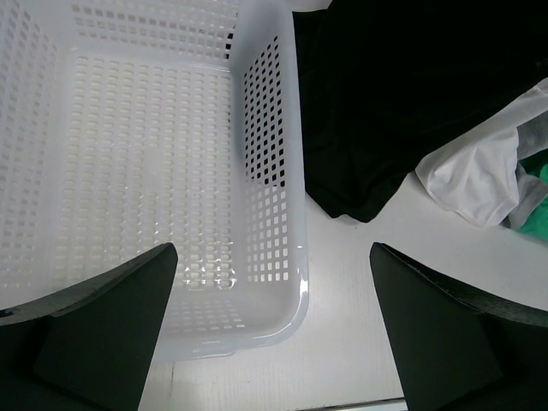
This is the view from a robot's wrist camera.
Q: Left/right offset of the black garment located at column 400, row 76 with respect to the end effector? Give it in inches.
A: 5.1 in right.
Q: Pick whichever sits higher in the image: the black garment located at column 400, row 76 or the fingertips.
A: The black garment located at column 400, row 76.
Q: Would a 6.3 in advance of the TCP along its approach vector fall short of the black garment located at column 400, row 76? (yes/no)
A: Yes.
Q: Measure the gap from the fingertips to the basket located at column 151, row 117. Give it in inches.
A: Around 11.5 in.
